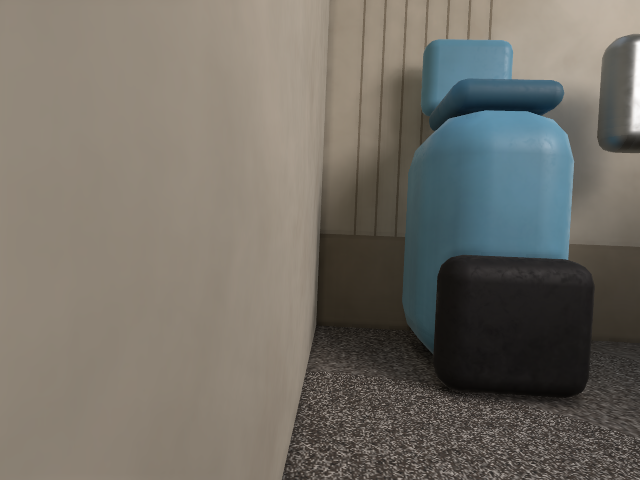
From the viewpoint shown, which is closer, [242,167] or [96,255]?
[96,255]

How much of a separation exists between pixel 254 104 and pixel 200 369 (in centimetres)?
28.9

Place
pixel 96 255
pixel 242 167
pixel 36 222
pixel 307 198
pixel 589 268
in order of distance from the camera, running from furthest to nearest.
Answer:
pixel 589 268 > pixel 307 198 > pixel 242 167 > pixel 96 255 > pixel 36 222

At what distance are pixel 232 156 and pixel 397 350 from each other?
1561 millimetres

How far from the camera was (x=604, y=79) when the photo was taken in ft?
5.45

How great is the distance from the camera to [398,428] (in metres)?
1.01

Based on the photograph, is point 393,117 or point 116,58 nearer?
point 116,58

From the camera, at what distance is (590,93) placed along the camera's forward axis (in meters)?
1.96

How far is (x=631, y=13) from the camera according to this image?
1.94 m

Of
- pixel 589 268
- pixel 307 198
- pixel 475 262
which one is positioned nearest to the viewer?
pixel 307 198

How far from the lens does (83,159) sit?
0.450ft

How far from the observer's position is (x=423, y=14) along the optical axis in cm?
199.8

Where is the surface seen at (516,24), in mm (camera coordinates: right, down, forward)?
(1120, -1229, 1974)

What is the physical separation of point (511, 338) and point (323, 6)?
1539 mm

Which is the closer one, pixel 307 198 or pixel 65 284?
pixel 65 284

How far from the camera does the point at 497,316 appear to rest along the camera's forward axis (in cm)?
118.6

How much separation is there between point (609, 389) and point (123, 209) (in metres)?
1.79

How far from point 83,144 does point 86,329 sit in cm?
7.5

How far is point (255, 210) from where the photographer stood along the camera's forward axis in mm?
427

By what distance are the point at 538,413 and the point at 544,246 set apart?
57.4 cm

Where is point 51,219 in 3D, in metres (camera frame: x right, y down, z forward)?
(-0.095, -0.007, 0.123)

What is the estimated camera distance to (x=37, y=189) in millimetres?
117

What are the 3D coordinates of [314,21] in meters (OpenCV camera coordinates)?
(-0.018, -0.704, 1.115)
